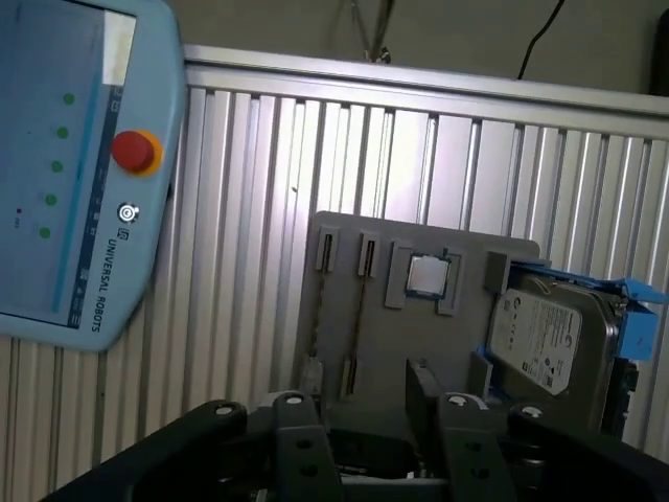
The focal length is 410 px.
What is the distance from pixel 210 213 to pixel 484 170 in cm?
24.9

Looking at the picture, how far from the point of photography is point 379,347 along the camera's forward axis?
14.71 inches

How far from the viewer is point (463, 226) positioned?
1.229ft

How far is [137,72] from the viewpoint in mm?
327

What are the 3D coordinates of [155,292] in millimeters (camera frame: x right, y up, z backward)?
(-164, -33, -374)

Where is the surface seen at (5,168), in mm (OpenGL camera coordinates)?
(-270, 71, -335)

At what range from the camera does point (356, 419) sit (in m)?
0.377

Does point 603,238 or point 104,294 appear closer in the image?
point 104,294

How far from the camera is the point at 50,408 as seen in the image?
15.02 inches

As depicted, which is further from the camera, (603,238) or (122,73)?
(603,238)

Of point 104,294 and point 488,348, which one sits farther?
point 488,348

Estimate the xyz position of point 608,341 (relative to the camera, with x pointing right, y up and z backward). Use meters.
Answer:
(0.154, -0.048, -0.230)

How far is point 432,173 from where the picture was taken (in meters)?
0.371

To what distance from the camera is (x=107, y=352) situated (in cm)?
38.2

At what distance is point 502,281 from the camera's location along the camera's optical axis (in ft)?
1.104

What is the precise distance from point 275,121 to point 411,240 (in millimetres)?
160

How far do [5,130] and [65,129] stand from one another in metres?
0.048

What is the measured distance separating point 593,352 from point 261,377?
0.267 meters

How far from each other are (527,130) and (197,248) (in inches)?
12.47

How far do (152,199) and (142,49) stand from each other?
118 mm

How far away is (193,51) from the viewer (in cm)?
35.4
